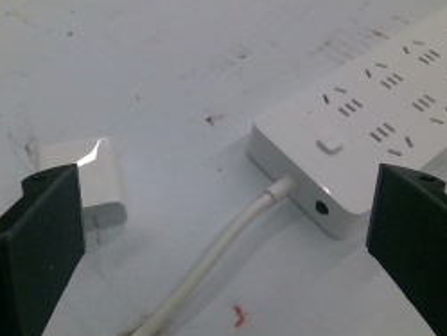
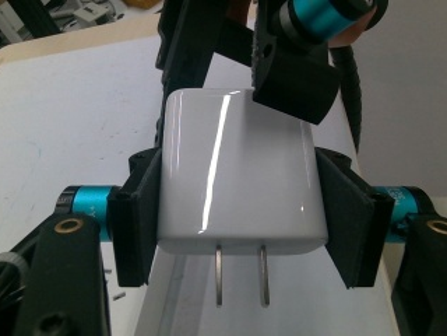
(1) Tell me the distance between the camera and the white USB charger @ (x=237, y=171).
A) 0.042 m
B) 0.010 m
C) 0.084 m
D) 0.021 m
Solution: C)
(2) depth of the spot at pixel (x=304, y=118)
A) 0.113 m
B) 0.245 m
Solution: A)
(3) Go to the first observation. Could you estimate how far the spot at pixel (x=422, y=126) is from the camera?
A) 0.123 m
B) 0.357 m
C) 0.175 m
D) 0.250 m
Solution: D)
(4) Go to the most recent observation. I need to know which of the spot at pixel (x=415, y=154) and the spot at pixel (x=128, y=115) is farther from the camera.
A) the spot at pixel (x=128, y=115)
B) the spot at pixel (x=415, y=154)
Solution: B)
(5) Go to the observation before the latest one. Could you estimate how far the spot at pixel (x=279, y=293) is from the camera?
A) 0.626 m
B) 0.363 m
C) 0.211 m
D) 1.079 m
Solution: C)
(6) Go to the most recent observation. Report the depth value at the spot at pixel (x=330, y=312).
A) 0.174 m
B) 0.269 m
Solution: A)
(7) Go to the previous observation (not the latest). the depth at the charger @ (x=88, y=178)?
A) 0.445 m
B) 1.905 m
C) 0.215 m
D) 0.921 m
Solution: C)
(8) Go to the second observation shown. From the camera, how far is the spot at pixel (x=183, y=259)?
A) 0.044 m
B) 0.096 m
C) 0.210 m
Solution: C)
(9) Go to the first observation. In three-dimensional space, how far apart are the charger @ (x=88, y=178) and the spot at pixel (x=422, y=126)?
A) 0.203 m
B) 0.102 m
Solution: A)
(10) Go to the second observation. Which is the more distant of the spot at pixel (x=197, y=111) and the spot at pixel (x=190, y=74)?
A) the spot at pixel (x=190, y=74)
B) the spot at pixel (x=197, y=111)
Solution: A)
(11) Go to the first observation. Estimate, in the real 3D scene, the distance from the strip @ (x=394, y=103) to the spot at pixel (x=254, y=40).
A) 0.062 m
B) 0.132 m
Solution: B)
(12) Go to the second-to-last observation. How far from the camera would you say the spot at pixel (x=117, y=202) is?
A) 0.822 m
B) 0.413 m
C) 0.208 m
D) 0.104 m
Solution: C)
